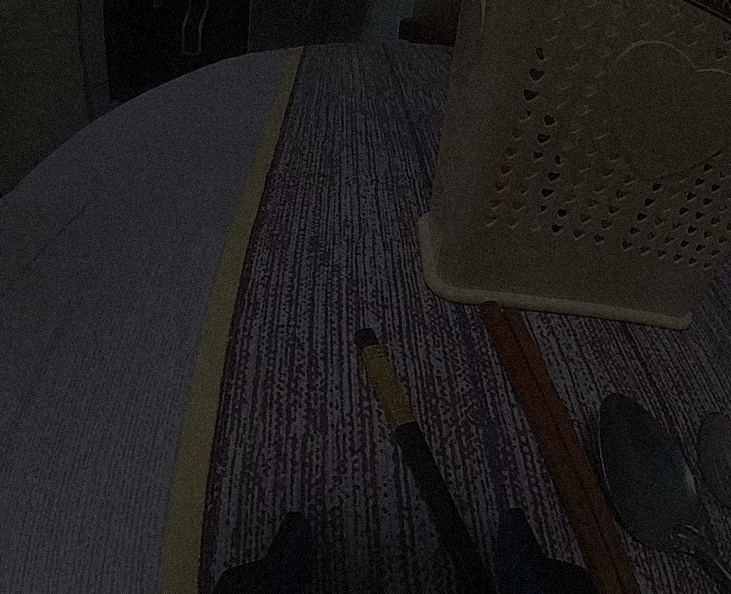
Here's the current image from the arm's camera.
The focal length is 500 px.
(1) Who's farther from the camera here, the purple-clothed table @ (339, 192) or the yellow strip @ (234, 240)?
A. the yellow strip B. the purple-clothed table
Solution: B
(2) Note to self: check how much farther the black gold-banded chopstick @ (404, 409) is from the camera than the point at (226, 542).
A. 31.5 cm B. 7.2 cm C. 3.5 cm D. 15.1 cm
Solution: C
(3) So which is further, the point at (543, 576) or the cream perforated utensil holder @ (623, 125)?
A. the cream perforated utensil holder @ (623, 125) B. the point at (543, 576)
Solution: A
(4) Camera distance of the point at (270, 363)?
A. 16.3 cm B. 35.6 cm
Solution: A
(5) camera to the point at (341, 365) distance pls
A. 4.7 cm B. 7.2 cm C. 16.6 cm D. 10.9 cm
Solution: C
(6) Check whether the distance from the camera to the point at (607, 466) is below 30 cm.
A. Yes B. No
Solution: A
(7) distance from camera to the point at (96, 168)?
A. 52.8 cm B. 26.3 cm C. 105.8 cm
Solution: B
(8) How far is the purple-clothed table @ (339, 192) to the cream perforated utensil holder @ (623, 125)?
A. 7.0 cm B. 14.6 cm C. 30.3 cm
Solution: B
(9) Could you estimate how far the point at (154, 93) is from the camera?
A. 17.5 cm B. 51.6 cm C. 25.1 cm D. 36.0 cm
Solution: D
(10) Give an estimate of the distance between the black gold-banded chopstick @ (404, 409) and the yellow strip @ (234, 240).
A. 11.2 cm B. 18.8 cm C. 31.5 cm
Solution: A
